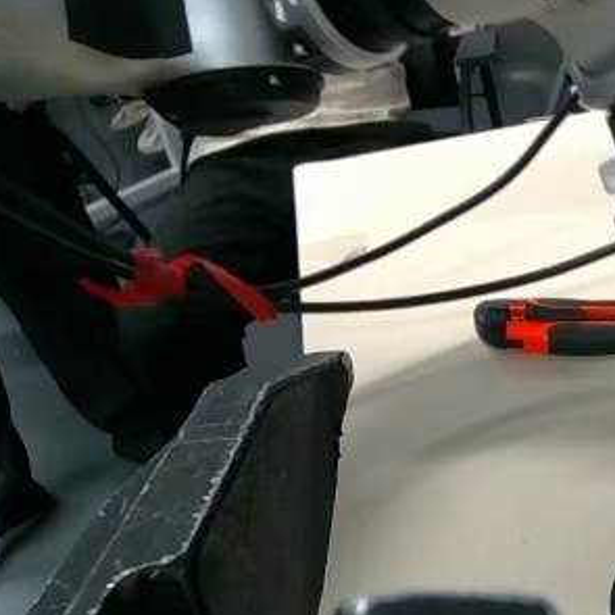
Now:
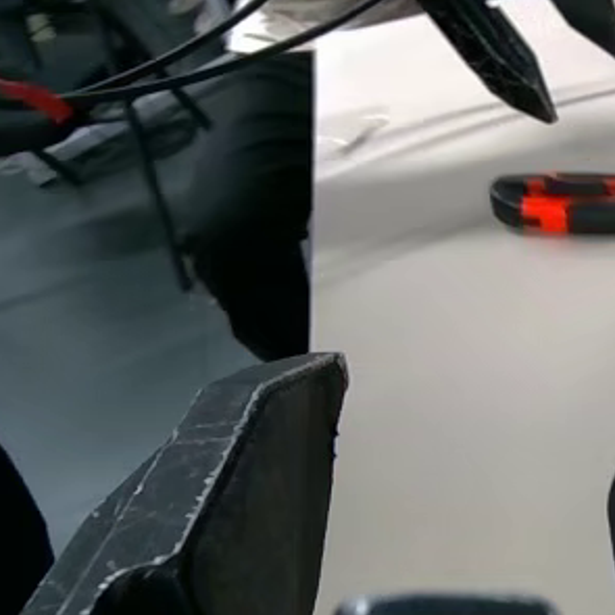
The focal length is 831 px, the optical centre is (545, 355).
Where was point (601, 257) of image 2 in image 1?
[580, 376]
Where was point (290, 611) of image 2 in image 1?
on the gripper
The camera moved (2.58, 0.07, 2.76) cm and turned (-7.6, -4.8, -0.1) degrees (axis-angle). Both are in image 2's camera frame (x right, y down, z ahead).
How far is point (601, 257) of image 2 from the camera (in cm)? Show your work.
Match in image 1: (580, 376)
Lens distortion: small
With the camera's turn undone = (580, 376) rotated by (7.6, 4.8, 0.1) degrees = (651, 265)
Parallax in x = 651 − 601 = 50 px
Pixels from centre = 651 − 545 = 106 px
Depth = (focal length × move right − pixels from centre × move ahead) / parallax = (831 × 2.58 − 106 × 2.76) / 50 = (2143.98 − 292.56) / 50 = 1851.42 / 50 = 37.0 cm
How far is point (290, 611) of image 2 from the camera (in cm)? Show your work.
Match in image 1: it moves with the camera, so can't triangulate
Depth by eye ≈ 7.5 cm
